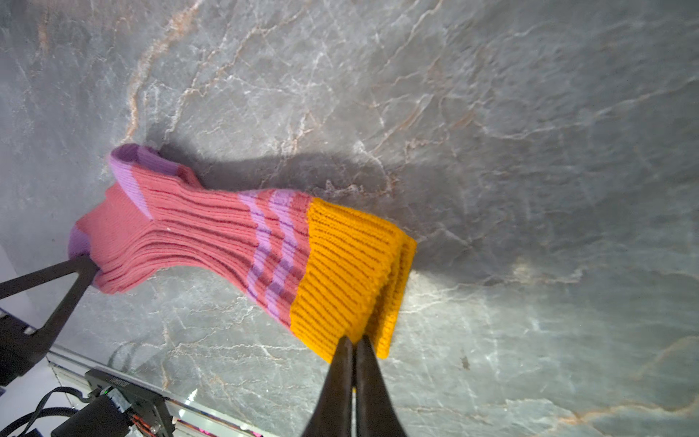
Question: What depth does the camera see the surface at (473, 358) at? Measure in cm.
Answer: Roughly 12.2 centimetres.

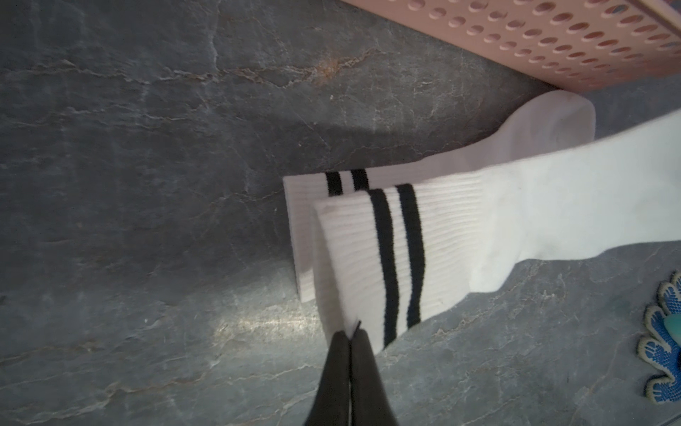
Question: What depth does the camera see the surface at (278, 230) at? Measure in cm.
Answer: Roughly 14.5 centimetres.

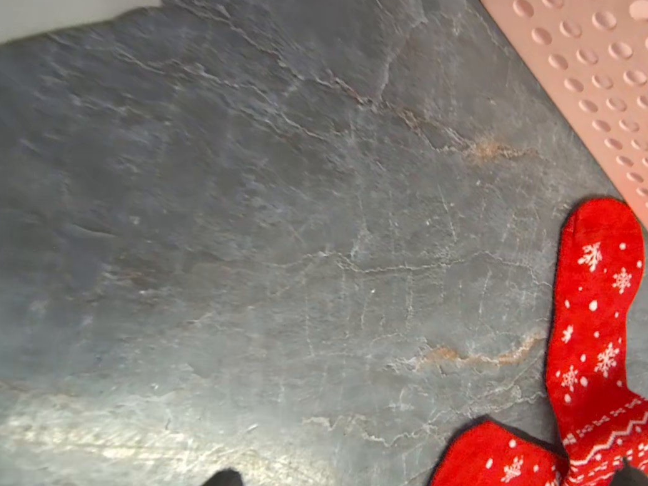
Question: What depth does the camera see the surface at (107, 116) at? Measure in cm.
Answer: Roughly 14.4 centimetres.

